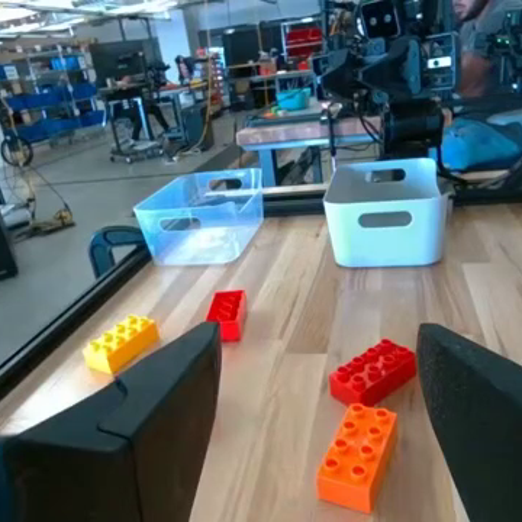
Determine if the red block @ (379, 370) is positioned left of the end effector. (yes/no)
No.
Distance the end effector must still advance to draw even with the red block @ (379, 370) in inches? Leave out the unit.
7.7
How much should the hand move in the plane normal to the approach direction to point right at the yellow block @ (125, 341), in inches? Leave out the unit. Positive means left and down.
[6.2, 6.1]
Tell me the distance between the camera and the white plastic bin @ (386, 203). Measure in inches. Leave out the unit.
19.9
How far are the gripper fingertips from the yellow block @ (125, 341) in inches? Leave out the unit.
14.1
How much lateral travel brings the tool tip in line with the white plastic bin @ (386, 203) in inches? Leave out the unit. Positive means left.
-3.8
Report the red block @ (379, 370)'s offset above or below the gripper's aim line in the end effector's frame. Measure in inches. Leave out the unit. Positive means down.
5.1
